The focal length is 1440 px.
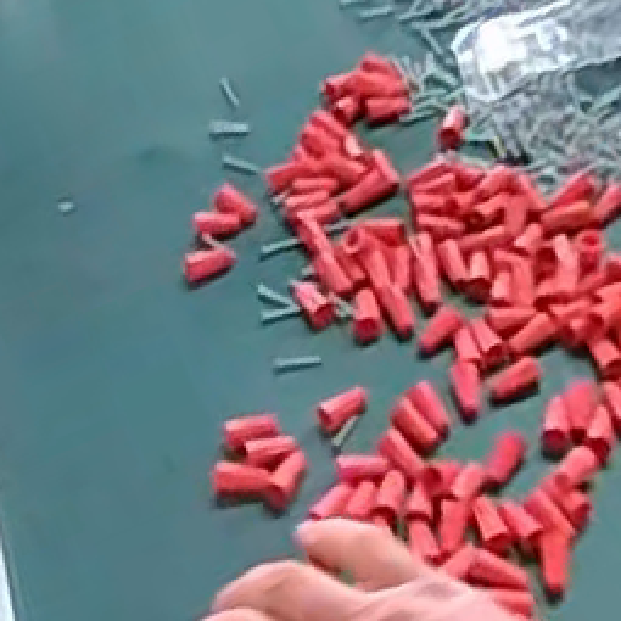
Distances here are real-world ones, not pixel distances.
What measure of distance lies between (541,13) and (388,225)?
0.541 ft

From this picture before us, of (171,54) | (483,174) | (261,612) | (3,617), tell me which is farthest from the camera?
(171,54)

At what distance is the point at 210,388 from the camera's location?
2.115 feet

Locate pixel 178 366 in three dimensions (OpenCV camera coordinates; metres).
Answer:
(-0.060, 0.026, 0.658)

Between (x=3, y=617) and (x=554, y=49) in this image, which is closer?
(x=3, y=617)

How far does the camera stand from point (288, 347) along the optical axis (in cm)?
65.7

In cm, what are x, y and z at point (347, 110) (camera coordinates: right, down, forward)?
(1.9, -10.3, 75.4)

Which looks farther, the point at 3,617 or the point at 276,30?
the point at 276,30

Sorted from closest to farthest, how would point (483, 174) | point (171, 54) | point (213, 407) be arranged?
point (213, 407) < point (483, 174) < point (171, 54)

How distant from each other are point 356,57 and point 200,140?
100mm

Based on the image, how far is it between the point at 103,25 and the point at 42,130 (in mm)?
93

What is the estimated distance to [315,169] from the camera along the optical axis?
72.6cm

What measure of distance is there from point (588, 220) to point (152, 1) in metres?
0.319

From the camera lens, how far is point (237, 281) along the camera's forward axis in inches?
27.09

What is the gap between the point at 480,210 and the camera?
2.260 feet

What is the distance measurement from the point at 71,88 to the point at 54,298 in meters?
0.161

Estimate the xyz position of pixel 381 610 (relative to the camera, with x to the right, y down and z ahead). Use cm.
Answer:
(2.3, 9.6, 45.4)

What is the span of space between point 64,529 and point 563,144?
311 mm

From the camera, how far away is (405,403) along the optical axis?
0.619 meters

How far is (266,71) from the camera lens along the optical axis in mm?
791

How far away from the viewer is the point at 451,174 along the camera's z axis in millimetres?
709

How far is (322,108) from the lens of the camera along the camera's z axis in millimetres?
760

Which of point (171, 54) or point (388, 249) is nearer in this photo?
point (388, 249)
